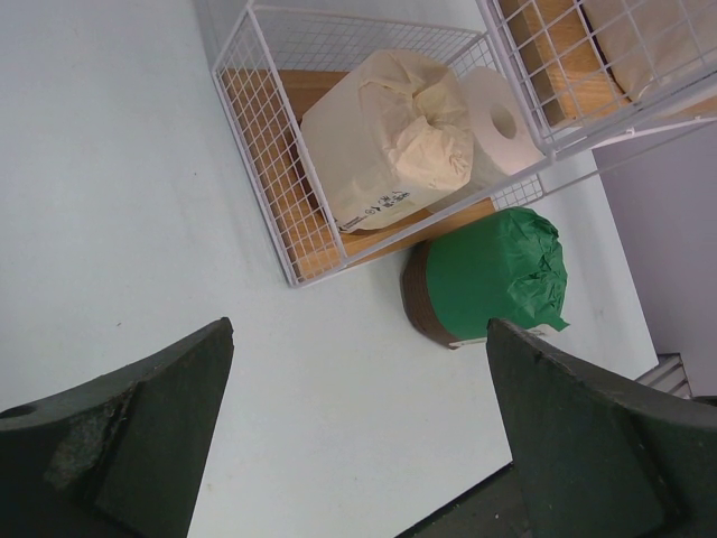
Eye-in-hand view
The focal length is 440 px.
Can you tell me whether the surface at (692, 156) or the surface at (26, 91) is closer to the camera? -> the surface at (26, 91)
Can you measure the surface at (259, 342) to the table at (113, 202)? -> approx. 14.2 centimetres
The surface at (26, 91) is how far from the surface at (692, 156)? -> approx. 88.6 centimetres
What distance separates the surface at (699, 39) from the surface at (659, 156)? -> approx. 68.8 centimetres
